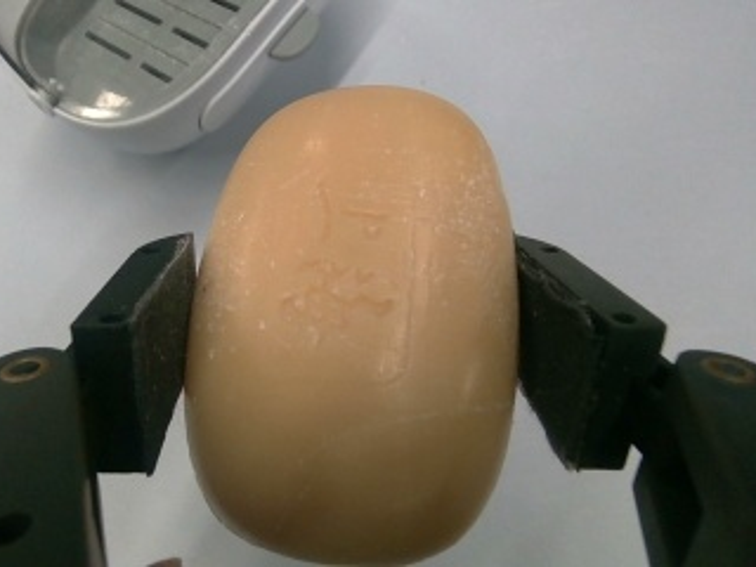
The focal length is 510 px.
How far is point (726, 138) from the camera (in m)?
0.194
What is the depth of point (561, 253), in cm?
9.5
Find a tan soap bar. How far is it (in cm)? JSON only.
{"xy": [350, 360], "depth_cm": 7.8}
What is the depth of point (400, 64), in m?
0.206
